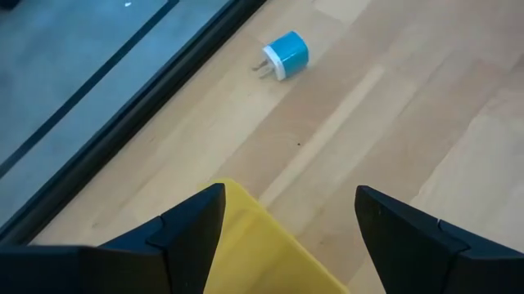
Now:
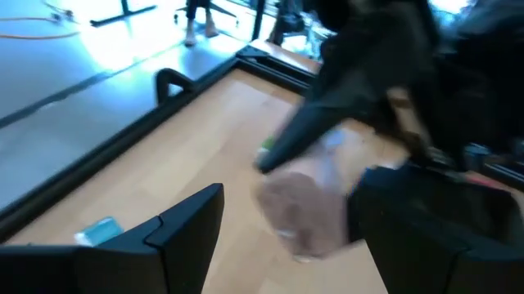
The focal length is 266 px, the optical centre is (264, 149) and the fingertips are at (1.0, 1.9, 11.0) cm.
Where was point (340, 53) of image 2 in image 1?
out of view
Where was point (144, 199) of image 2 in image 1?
[322, 19]
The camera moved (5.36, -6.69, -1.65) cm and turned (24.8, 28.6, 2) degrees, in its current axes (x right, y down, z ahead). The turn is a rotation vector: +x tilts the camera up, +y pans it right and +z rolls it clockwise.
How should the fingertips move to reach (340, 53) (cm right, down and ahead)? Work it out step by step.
Match in image 1: out of view, so can't triangulate
Depth ~ 12.3 cm
Right of the camera = (x - centre x) * depth / focal length = (340 - 264) * 12.3 / 266 = 3.5 cm
Down from the camera = (y - centre y) * depth / focal length = (53 - 149) * 12.3 / 266 = -4.4 cm
From the fingertips = (right, down, depth) - fingertips = (3.5, -4.4, 12.3) - (1.0, 1.9, 11.0) = (2.5, -6.3, 1.3) cm
Would closing now pinch that exact spot? no
